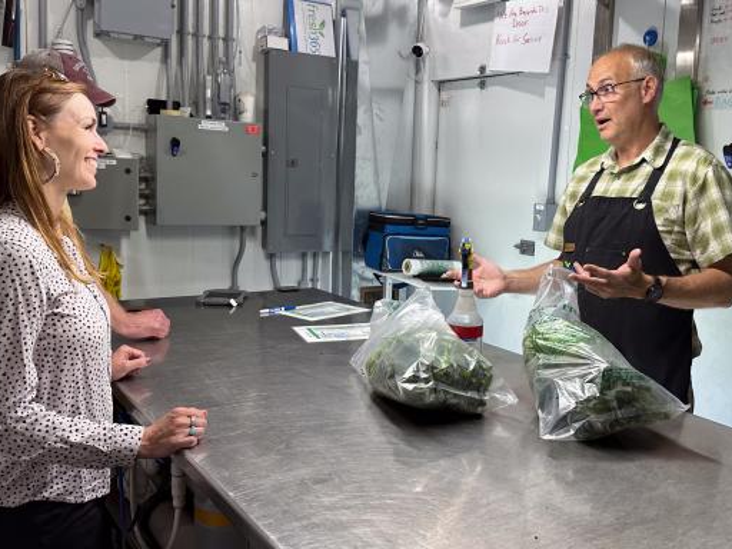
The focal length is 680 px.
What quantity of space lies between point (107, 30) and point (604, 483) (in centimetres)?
283

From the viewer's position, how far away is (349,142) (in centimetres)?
372

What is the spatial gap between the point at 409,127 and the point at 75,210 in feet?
6.48

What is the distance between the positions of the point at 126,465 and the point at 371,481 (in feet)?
1.32

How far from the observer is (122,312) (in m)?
1.88

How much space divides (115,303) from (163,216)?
1274 mm

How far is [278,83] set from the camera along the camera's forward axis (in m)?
3.40

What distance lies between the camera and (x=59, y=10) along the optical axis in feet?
9.73

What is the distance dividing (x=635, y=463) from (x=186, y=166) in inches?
100

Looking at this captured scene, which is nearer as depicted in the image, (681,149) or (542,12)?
(681,149)

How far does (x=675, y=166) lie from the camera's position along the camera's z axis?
1.87 m

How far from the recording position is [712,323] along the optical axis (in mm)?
2681

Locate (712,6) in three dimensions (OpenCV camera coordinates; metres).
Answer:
(1.29, -1.00, 2.59)

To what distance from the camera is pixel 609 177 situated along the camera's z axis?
80.3 inches

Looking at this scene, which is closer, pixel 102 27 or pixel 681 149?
pixel 681 149

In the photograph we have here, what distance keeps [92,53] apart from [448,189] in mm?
1998

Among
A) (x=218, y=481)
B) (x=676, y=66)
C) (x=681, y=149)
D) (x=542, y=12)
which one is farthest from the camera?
(x=542, y=12)

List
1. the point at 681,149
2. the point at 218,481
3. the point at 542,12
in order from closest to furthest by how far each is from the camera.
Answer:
the point at 218,481, the point at 681,149, the point at 542,12

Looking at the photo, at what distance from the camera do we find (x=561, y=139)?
3.23 m

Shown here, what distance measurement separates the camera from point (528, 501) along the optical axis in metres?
0.97

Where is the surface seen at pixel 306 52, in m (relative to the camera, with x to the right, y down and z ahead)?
(-0.31, -1.15, 3.51)

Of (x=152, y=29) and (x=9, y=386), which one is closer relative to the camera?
(x=9, y=386)

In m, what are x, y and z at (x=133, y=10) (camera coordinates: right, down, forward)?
(-1.04, -1.18, 3.01)
